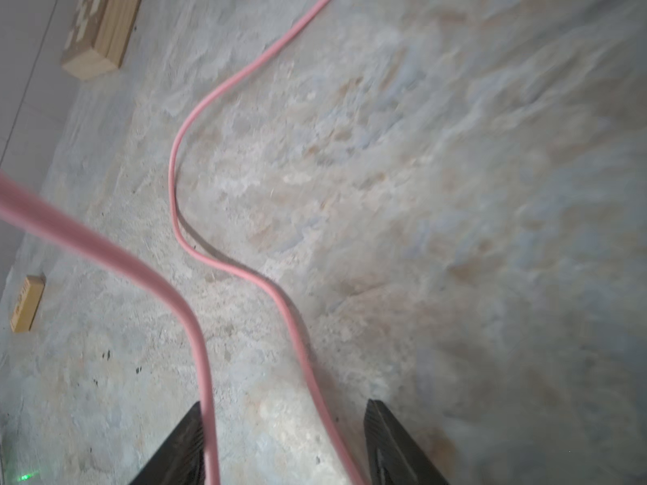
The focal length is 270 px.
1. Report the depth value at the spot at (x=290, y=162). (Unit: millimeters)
Approx. 151 mm.
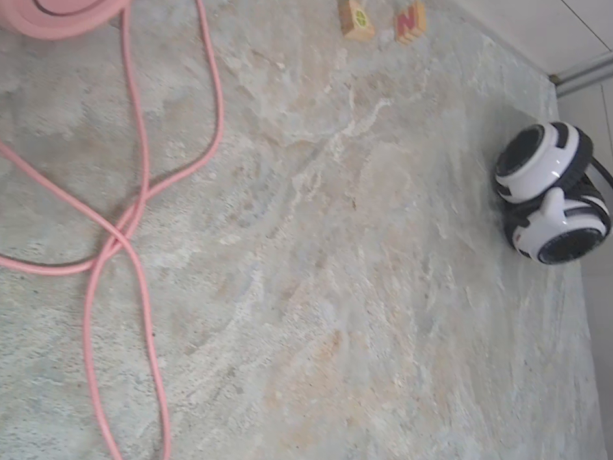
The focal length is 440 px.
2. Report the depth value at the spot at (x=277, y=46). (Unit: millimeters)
Approx. 373 mm.
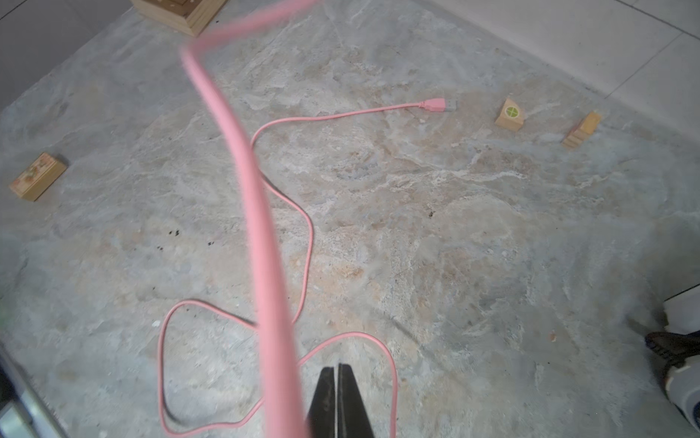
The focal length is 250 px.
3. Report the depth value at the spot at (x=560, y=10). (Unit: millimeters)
Approx. 378 mm.
